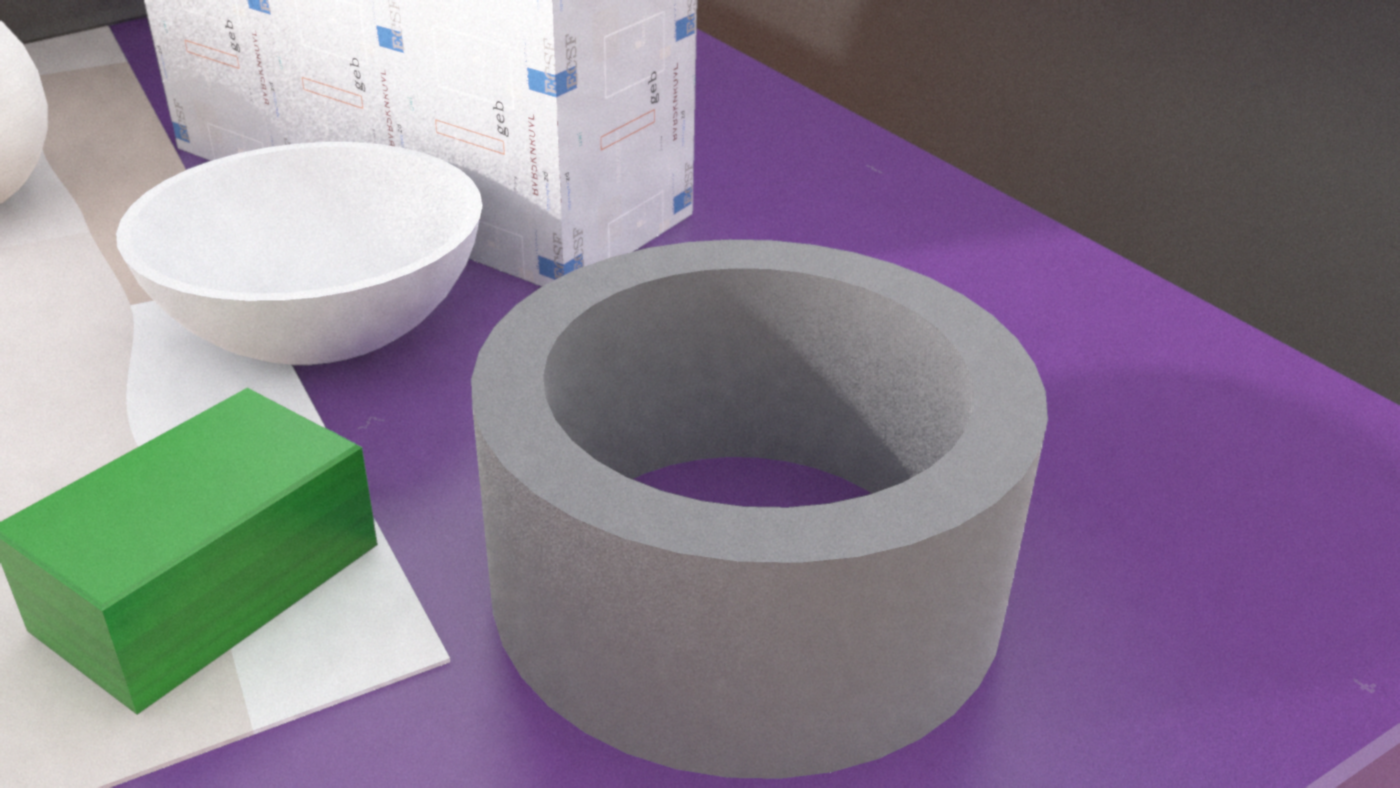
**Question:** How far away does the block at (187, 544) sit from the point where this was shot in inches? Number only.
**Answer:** 8.5

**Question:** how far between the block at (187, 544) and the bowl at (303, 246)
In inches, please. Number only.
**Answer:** 5.6

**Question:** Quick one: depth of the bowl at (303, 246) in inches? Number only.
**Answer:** 13.4

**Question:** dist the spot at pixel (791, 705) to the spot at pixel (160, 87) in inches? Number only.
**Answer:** 14.6

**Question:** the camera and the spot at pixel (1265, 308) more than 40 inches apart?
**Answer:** no

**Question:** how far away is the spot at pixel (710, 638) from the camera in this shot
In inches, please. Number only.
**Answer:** 7.6

